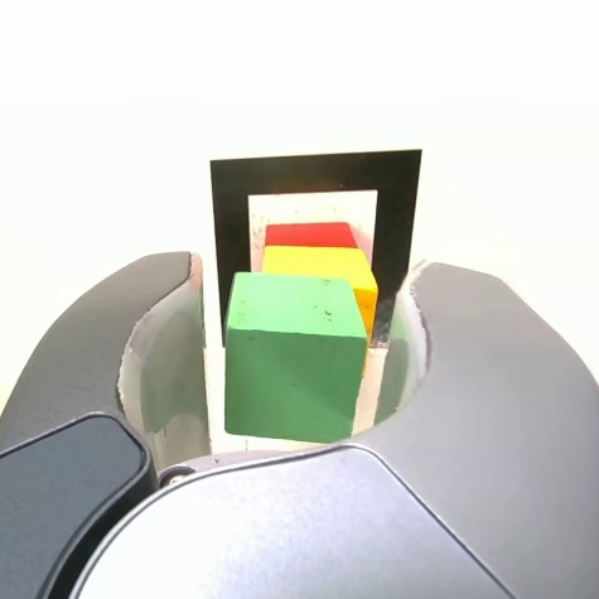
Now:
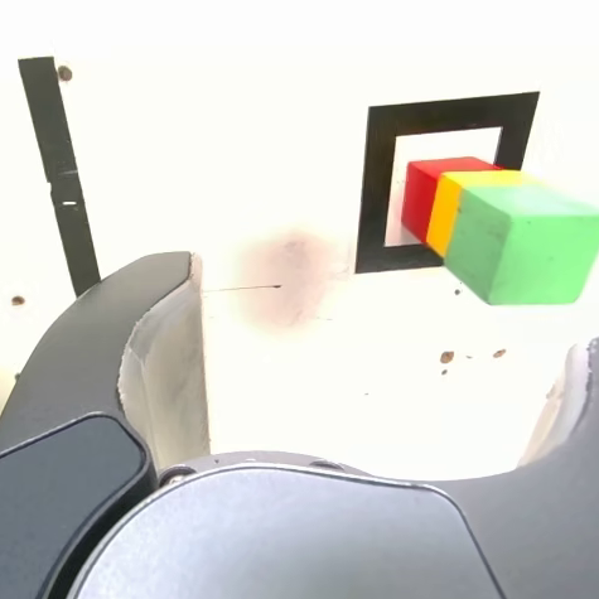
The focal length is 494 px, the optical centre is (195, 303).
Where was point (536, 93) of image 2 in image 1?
[417, 152]
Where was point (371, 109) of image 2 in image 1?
[213, 163]
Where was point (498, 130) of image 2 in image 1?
[374, 194]
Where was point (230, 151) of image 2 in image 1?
[62, 204]
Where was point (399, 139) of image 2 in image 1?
[251, 198]
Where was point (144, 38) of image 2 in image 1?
out of view
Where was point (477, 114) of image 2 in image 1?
[344, 173]
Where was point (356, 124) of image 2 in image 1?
[198, 179]
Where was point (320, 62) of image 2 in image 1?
[147, 110]
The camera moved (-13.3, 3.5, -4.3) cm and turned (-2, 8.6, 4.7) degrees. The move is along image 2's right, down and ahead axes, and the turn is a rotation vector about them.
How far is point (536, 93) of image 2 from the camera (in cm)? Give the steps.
Same point in image 1: (417, 152)
Lens distortion: small
Corrected for the turn = (417, 152) rotated by (2, -8.6, -4.7) degrees = (322, 127)
Shift in x = 322 − 536 = -214 px
Pixels from centre = 322 − 195 = 127 px
Depth = (focal length × move right − pixels from centre × move ahead) / shift = (494 × (-13.3) − 127 × (-4.3)) / (-214) = (-6570.2 − (-546.1)) / (-214) = -6024.1 / (-214) = 28.2 cm
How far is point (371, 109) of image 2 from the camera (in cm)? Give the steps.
Same point in image 1: (213, 163)
Lens distortion: small
Corrected for the turn = (213, 163) rotated by (2, -8.6, -4.7) degrees = (126, 145)
Shift in x = 126 − 371 = -245 px
Pixels from centre = 126 − 195 = -69 px
Depth = (focal length × move right − pixels from centre × move ahead) / shift = (494 × (-13.3) − (-69) × (-4.3)) / (-245) = (-6570.2 − 296.7) / (-245) = -6866.9 / (-245) = 28.0 cm
